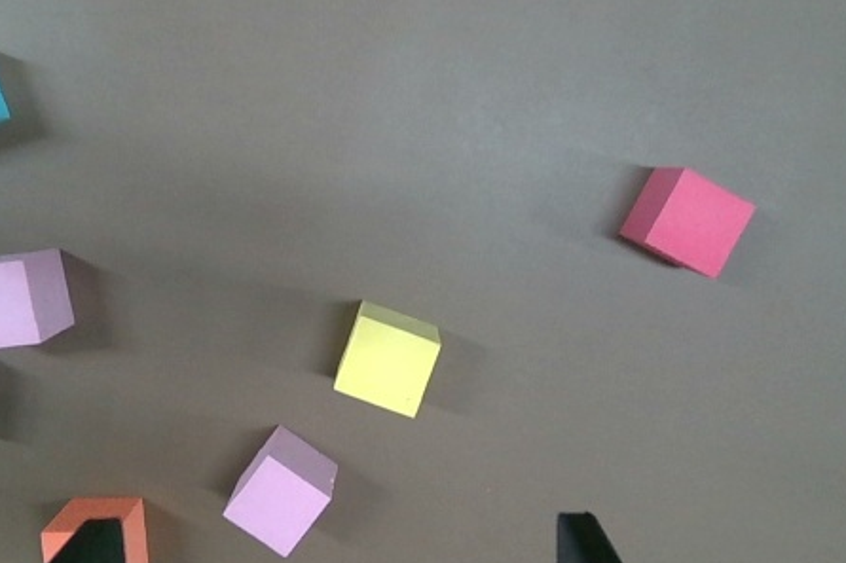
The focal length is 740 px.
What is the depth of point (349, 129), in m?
0.570
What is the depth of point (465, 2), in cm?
55.6
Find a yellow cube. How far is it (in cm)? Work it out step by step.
Position in the image: (389, 359)
Edges: (348, 344), (430, 374)
Span in pixels = √((430 - 348)² + (374 - 344)²) = 87 px
Physical span ≈ 6.3 cm
Distance = focal length · physical span / span in pixels = 740 · 6.3 / 87 = 53.6 cm
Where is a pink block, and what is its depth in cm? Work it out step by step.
Position in the image: (10, 300)
Edges: (1, 256), (19, 343)
Span in pixels = √((19 - 1)² + (343 - 256)²) = 89 px
Physical span ≈ 6.5 cm
Distance = focal length · physical span / span in pixels = 740 · 6.5 / 89 = 54.0 cm
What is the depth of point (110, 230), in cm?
58.3
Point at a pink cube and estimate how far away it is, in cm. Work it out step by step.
Position in the image: (687, 220)
Edges: (640, 194), (735, 245)
Span in pixels = √((735 - 640)² + (245 - 194)²) = 108 px
Physical span ≈ 7.7 cm
Distance = focal length · physical span / span in pixels = 740 · 7.7 / 108 = 52.8 cm
